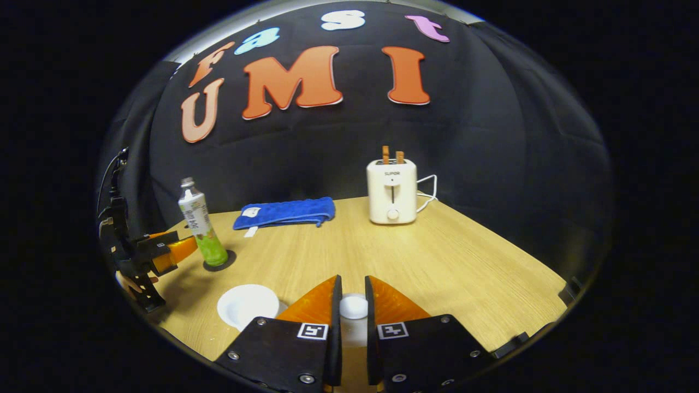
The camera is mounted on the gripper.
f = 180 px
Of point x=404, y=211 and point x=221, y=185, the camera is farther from point x=221, y=185.
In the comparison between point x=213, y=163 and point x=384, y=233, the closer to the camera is point x=384, y=233.
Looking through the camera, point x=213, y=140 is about 19.9 in away.
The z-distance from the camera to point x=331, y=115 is 20.8 in.
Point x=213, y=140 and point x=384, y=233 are 29.3 in apart.
